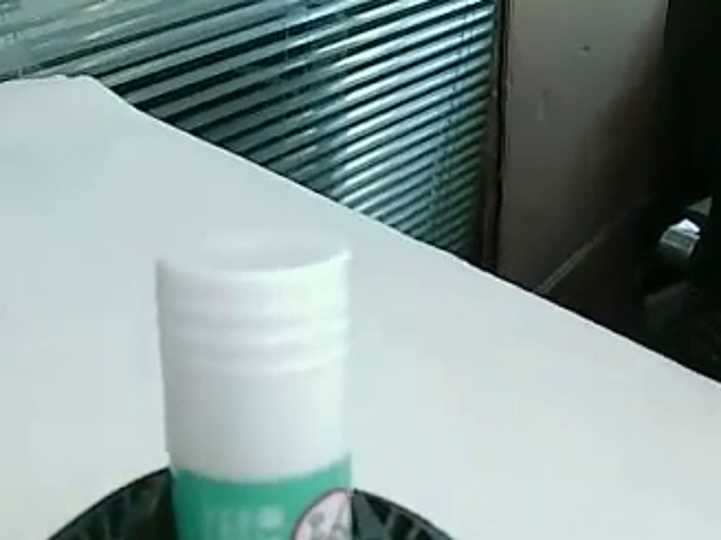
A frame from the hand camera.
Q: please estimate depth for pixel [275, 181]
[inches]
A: Close to 26.4 in.
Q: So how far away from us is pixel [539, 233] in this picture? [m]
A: Roughly 1.688 m from the viewpoint.
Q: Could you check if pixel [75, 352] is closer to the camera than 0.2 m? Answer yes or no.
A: no
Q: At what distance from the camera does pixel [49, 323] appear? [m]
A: Roughly 0.521 m.
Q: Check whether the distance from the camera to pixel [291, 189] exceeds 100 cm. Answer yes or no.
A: no
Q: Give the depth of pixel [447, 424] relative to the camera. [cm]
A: Roughly 47.8 cm.
